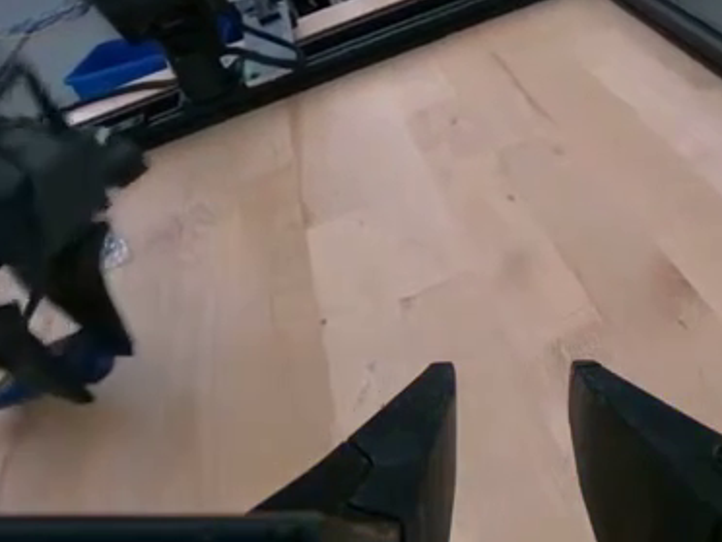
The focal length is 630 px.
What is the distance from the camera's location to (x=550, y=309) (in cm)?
31.0

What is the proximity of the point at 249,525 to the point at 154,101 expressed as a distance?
25.72 inches

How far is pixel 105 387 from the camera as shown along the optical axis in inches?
15.45

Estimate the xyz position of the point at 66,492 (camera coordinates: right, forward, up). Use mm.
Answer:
(-149, 343, -114)

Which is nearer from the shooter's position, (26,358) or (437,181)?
(26,358)

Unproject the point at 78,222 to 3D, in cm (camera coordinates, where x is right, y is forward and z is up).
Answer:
(-12.3, 29.7, 2.1)

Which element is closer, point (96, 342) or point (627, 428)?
point (627, 428)

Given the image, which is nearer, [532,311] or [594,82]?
[532,311]

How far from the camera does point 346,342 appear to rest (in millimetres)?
346

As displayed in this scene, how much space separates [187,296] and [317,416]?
0.154m

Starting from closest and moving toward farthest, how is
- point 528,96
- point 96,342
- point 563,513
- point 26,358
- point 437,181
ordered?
point 563,513
point 26,358
point 96,342
point 437,181
point 528,96

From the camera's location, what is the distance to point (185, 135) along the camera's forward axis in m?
0.612

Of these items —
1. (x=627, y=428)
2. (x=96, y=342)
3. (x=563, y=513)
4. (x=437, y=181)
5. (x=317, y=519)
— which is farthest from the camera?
(x=437, y=181)

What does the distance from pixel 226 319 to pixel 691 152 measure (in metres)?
0.300

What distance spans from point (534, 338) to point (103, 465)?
0.234 metres

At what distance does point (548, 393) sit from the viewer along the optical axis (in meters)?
0.276

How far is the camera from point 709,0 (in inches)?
82.88

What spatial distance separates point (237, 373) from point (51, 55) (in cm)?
380.5

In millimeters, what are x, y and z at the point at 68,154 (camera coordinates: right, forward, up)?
(-124, 290, 50)

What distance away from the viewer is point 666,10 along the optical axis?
0.448 meters

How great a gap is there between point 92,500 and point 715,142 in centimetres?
39.7

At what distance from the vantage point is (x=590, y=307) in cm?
30.1

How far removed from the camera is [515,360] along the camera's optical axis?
0.971ft
